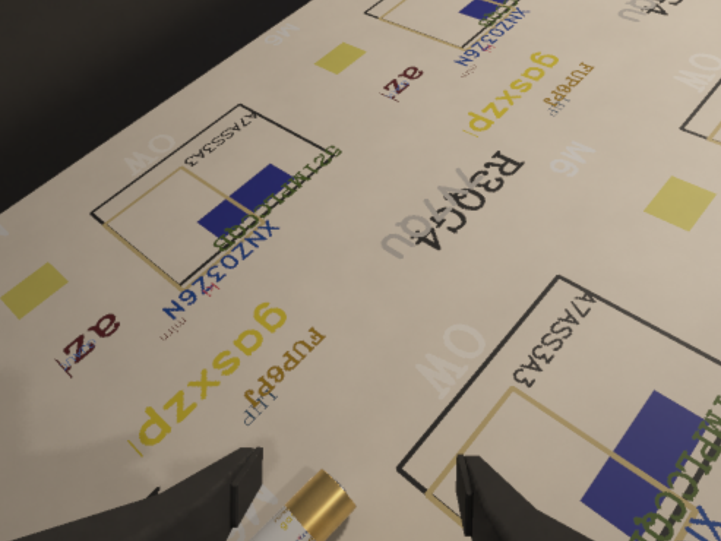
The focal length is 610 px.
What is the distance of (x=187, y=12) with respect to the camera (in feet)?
1.99

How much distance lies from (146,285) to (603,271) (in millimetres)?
305

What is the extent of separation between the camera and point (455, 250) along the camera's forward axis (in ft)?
1.31

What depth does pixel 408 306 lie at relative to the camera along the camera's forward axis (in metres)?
0.38

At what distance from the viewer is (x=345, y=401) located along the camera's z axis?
0.35m

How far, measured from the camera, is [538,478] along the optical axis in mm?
305

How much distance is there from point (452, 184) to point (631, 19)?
0.25m

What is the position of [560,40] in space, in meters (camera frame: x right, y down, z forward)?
(0.174, -0.200, 0.518)

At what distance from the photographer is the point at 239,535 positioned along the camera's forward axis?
12.40 inches

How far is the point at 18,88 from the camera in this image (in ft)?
1.74

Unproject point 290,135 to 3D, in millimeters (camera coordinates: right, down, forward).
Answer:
(-57, -111, 501)

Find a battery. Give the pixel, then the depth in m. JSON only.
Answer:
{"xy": [300, 527], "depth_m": 0.287}

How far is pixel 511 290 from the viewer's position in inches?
14.76

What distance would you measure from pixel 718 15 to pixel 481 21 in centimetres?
20.1
